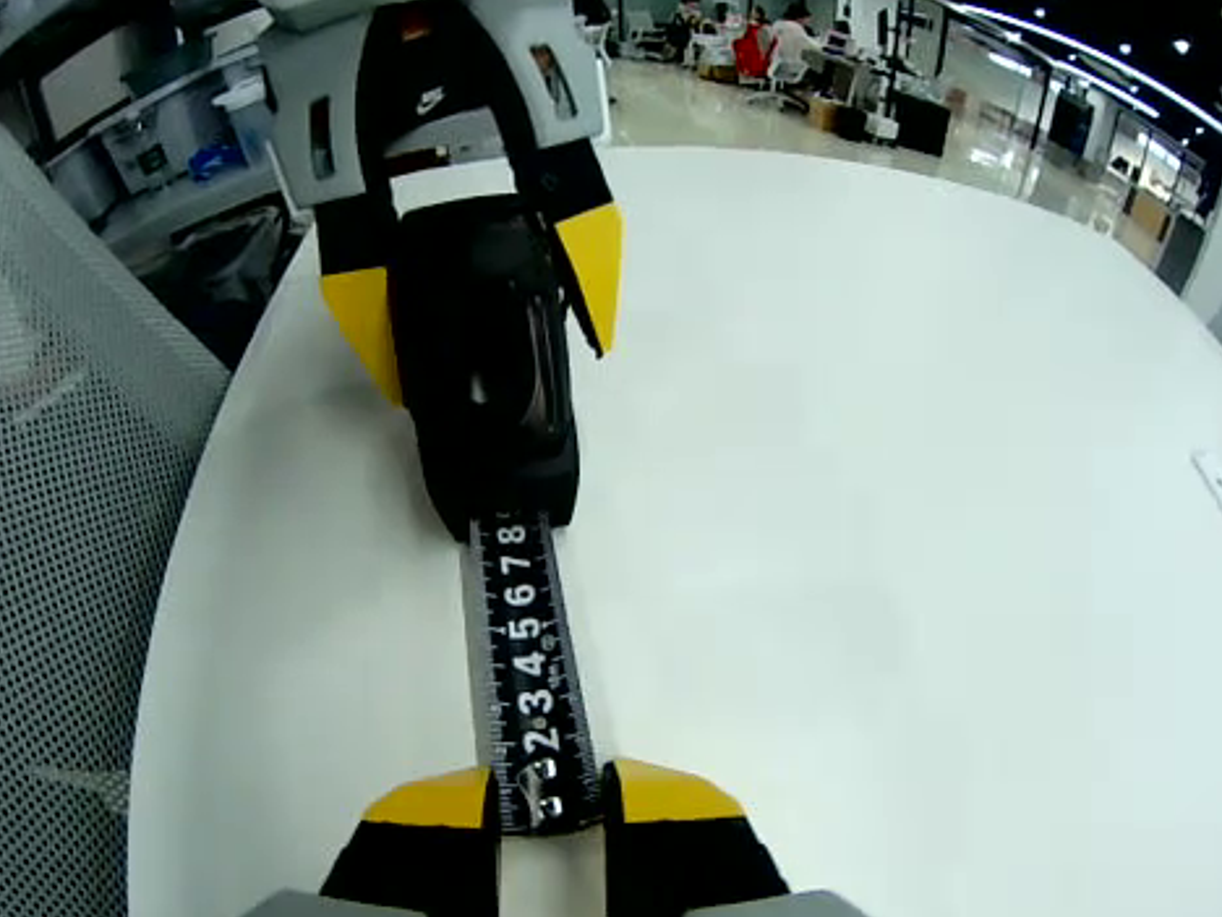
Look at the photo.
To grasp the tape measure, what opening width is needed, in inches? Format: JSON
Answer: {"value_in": 1.0}
